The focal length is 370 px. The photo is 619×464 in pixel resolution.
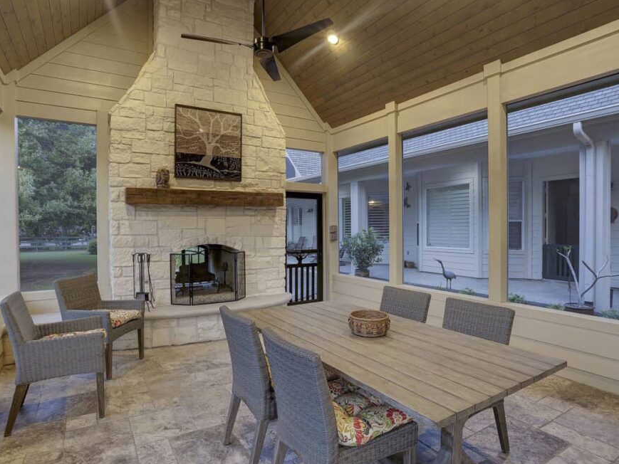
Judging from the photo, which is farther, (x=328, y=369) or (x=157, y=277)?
(x=157, y=277)

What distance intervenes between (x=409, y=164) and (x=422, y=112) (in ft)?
2.70

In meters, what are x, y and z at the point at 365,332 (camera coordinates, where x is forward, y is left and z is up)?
(2.27, -0.34, -0.62)

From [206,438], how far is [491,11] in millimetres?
4413

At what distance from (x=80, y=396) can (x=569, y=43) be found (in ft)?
17.3

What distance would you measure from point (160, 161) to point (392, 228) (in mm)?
3233

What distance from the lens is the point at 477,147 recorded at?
469cm

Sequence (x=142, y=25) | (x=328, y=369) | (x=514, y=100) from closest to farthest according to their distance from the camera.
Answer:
(x=328, y=369)
(x=514, y=100)
(x=142, y=25)

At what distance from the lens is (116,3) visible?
14.7 ft

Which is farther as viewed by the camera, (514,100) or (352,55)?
(352,55)

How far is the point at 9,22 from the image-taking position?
10.5 feet

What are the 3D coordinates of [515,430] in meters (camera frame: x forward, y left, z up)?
(2.64, -1.44, -1.39)

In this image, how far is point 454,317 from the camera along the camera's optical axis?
106 inches

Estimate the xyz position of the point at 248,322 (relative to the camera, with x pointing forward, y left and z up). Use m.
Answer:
(1.90, 0.32, -0.47)

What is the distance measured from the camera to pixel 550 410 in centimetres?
293

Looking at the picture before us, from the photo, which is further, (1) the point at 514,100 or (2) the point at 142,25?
(2) the point at 142,25

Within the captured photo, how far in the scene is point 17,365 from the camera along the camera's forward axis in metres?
2.46

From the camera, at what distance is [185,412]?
2.80 metres

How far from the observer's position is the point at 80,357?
2.63 meters

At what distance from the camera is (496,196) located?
4041 millimetres

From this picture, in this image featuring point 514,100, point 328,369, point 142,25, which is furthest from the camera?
point 142,25

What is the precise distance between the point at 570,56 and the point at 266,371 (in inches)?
148

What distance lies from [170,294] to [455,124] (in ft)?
13.6
